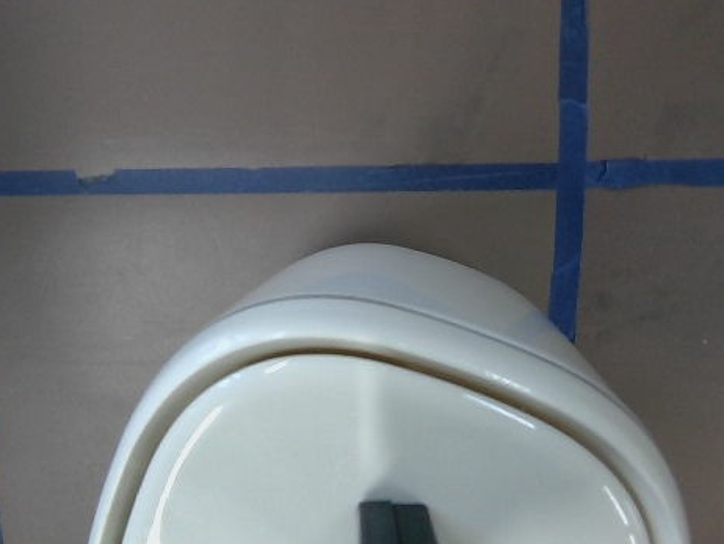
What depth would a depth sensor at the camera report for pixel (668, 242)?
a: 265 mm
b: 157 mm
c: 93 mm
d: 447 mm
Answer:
a
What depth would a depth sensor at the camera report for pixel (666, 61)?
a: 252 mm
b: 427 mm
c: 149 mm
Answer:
a
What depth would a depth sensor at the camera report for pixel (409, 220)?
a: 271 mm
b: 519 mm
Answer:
a
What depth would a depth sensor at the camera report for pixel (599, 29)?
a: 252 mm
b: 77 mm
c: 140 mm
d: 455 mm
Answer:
a
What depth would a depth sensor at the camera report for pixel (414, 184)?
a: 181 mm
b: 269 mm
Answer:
b
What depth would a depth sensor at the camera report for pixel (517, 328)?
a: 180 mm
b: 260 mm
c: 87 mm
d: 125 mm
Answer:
a
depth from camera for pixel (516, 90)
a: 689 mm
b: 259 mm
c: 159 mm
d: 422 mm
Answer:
b
